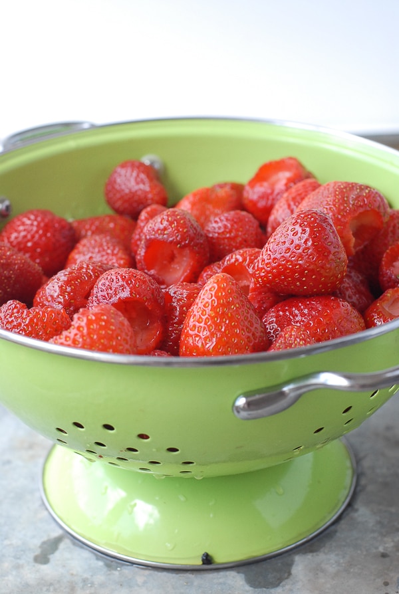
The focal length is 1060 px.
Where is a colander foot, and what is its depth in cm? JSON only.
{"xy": [199, 509], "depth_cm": 46.2}
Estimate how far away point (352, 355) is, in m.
0.397
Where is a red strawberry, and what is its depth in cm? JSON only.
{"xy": [315, 317], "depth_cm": 43.1}
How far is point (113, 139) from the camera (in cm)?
57.9
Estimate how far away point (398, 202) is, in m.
0.524
